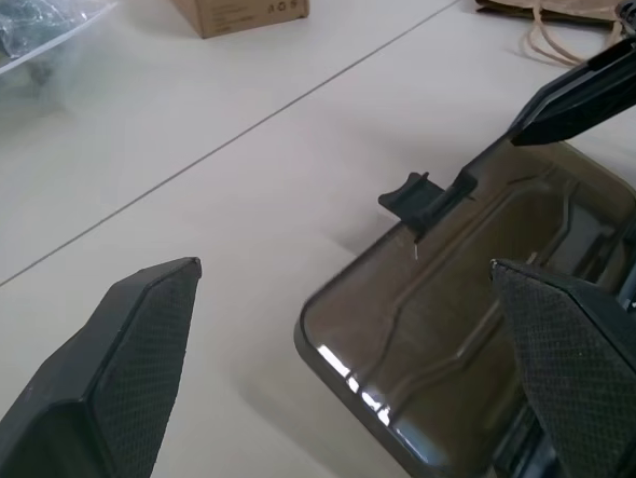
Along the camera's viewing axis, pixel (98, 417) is 5.6cm out.
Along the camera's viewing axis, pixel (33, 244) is 23.1cm out.
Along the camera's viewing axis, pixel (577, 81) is 21.0cm out.
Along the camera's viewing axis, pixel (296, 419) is 16.4cm out.
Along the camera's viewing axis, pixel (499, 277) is 10.0cm out.
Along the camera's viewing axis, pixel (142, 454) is 6.7cm out.
